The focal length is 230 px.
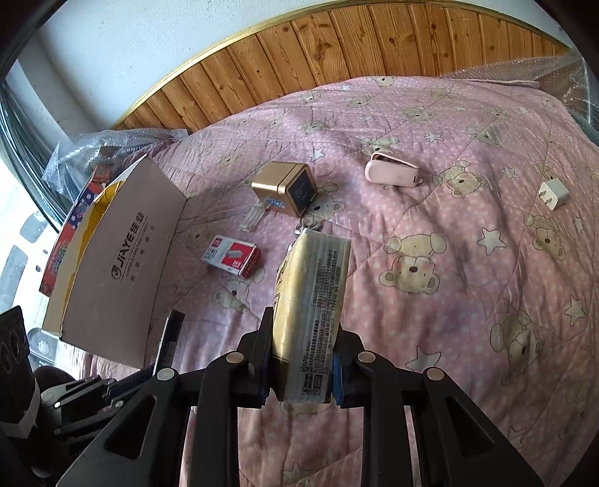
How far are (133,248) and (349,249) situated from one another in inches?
11.18

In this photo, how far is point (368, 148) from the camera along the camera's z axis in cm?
28.4

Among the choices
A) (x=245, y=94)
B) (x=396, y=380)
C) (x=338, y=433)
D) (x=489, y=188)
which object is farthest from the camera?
(x=245, y=94)

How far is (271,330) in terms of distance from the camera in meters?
0.098

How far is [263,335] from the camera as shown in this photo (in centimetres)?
9.3

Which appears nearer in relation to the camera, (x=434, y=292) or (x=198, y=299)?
(x=434, y=292)

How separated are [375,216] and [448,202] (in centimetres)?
8.1

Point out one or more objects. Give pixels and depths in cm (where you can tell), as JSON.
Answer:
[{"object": "colourful carton", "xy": [69, 232]}, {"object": "tissue pack", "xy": [313, 304], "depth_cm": 9.0}, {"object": "pink case", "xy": [391, 173], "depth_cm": 22.0}, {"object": "box", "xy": [124, 262], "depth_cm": 23.0}, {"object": "wooden headboard", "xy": [337, 49]}, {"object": "white charger plug", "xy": [553, 193]}]

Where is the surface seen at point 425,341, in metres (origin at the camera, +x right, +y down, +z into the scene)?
(0.094, 0.065, 0.143)

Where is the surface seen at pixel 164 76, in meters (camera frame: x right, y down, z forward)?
(-0.414, -0.544, 0.458)

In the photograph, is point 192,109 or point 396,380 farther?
point 192,109

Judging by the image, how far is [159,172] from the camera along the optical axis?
1.022 ft

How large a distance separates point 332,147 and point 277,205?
12.4 cm

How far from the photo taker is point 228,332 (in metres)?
0.207

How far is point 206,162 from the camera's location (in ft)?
1.460

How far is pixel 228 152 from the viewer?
16.80 inches

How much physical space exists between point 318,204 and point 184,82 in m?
0.627

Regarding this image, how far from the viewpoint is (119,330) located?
20.2 centimetres
